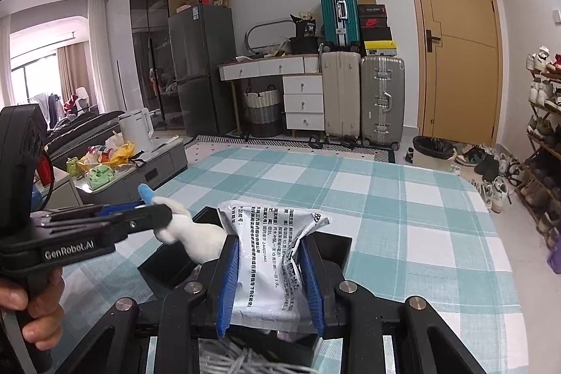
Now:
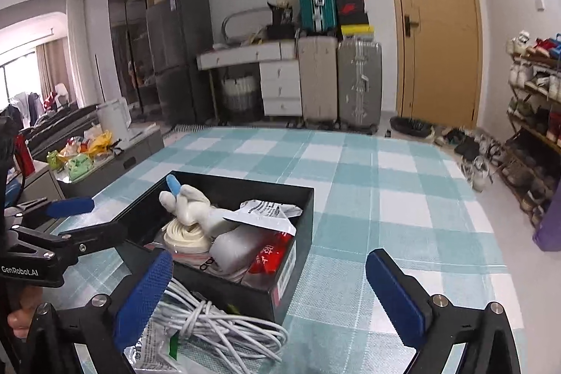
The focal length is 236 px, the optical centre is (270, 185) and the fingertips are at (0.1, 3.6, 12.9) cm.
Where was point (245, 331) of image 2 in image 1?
out of view
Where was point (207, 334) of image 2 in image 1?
out of view
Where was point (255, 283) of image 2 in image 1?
[293, 333]
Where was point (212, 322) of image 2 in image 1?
[253, 369]
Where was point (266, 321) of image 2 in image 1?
[302, 367]
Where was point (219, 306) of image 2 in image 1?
[259, 351]
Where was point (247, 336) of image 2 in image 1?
out of view
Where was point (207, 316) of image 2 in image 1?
[249, 364]
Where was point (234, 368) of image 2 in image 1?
out of view
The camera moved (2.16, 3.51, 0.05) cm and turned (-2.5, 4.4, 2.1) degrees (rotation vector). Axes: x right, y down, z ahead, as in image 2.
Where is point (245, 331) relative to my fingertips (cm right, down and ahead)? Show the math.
Match in image 1: out of view, so can't triangulate
Depth by eye ≈ 13.9 cm
Right of the camera ≈ -1.7 cm
Down from the camera ≈ 10.0 cm
From the fingertips = (right, down, depth) - fingertips = (-1.7, 10.0, 13.9) - (0.1, 3.6, 12.9) = (-1.8, 6.4, 1.0) cm
Between the fingers? no
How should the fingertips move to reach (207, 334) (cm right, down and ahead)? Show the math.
Match in image 1: out of view, so can't triangulate
Depth by eye ≈ 13.9 cm
Right of the camera ≈ -4.5 cm
Down from the camera ≈ 10.6 cm
From the fingertips = (right, down, depth) - fingertips = (-4.5, 10.6, 13.9) - (0.1, 3.6, 12.9) = (-4.6, 7.0, 1.0) cm
Between the fingers? no
